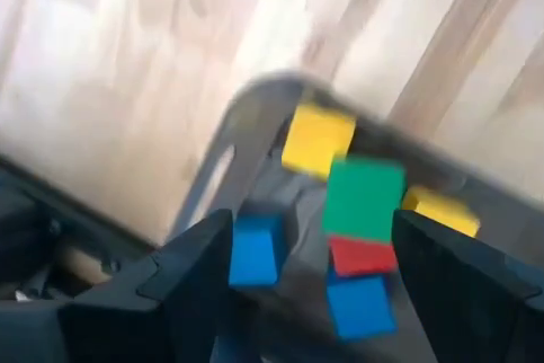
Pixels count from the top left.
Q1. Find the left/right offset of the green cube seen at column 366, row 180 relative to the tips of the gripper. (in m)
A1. right: 0.03 metres

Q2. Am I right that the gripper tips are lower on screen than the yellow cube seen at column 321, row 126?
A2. yes

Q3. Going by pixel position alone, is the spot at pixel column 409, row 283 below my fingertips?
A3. yes

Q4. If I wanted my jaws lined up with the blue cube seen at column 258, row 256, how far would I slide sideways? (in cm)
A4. left: 2 centimetres

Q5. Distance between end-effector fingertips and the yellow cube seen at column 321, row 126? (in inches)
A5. about 3 inches

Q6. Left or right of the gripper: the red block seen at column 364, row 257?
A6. right

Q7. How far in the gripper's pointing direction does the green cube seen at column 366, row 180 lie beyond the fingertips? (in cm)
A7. about 5 centimetres

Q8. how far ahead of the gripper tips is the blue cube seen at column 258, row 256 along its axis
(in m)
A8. about 0.07 metres

